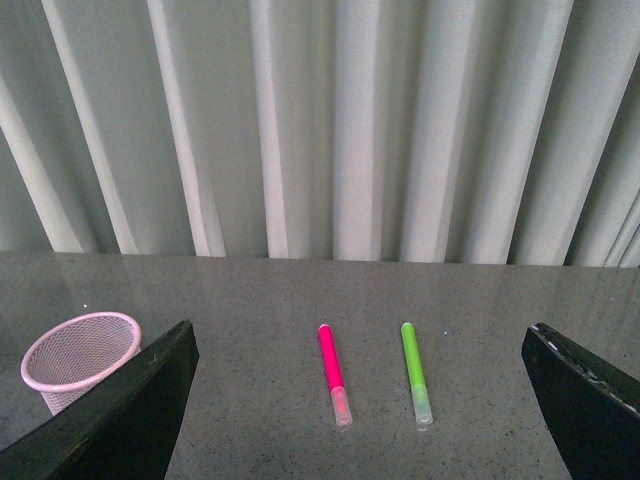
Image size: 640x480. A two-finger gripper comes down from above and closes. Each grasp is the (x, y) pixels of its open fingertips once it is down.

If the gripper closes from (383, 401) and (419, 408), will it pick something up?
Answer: No

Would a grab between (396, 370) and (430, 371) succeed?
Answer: Yes

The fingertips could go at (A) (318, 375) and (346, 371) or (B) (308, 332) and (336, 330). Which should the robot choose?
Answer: A

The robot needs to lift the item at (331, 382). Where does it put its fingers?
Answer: [[316, 373], [348, 369]]

